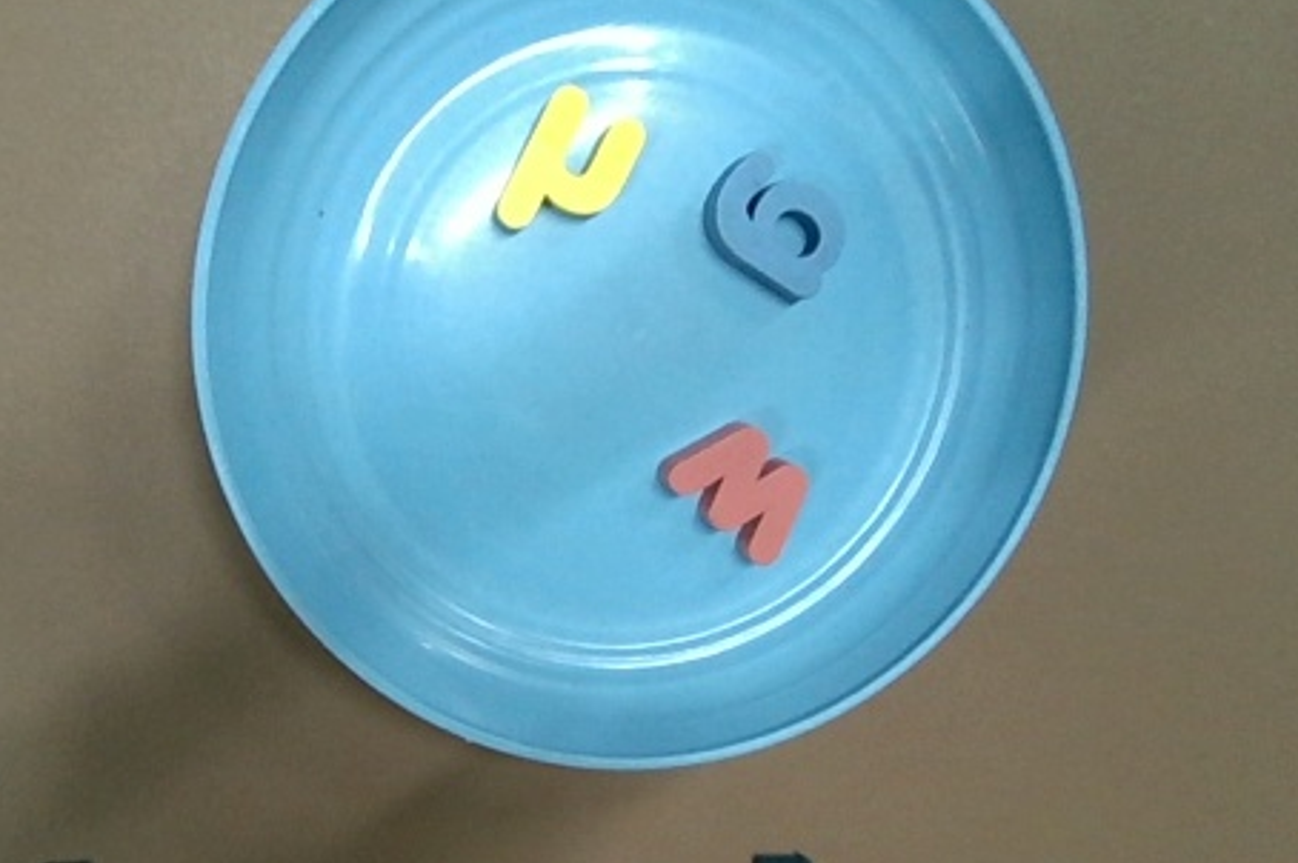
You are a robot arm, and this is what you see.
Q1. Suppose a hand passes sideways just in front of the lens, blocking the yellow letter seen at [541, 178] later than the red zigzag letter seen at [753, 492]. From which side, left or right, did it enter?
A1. Right

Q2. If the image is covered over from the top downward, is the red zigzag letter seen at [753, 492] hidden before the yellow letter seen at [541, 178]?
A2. No

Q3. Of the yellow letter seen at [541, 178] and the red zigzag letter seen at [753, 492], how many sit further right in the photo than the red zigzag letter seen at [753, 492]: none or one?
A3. None

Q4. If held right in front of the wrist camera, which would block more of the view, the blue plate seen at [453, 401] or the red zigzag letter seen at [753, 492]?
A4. The blue plate

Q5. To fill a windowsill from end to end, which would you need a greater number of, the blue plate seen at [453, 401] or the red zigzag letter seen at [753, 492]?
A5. The red zigzag letter

